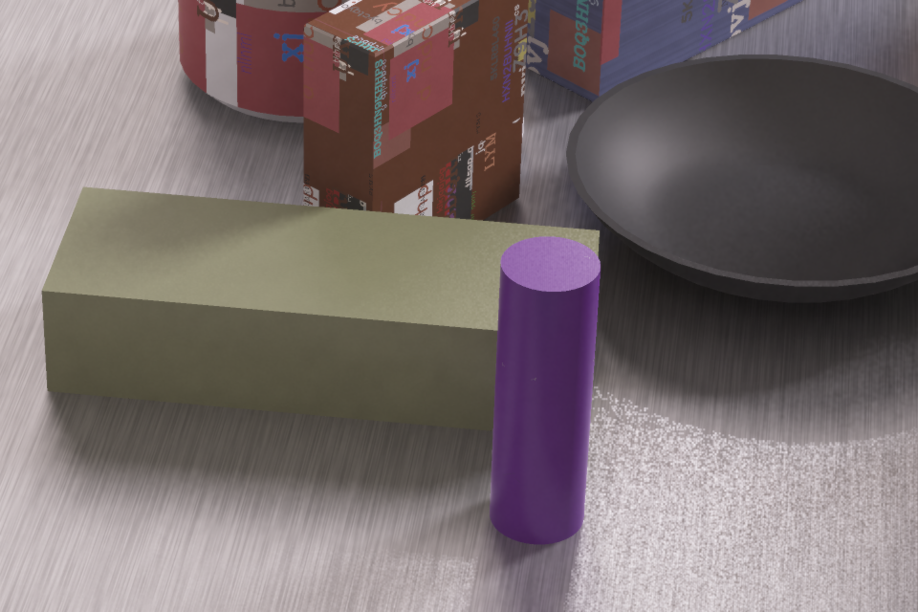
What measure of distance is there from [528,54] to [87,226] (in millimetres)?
214

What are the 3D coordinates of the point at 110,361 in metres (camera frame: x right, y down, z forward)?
(-0.102, 0.016, 0.912)

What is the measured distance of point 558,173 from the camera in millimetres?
1030

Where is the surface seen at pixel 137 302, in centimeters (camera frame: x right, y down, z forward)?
(-9.3, -0.1, 89.9)

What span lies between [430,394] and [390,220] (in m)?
0.062

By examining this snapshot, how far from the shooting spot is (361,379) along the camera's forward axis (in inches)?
35.63

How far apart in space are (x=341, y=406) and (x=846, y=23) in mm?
303

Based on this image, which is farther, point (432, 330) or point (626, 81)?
point (626, 81)

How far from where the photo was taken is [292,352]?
0.902 m

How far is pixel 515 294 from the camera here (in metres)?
0.824

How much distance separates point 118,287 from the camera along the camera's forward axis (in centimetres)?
90.3

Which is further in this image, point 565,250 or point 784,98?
point 784,98

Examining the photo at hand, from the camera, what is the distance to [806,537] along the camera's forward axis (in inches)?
34.38

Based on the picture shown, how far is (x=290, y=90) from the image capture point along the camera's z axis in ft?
3.406

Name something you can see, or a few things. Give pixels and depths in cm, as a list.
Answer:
- cylinder [543,388]: 83.7 cm
- block [280,307]: 89.7 cm

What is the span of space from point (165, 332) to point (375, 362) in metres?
0.062

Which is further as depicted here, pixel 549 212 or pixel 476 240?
pixel 549 212

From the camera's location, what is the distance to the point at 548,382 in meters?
0.836
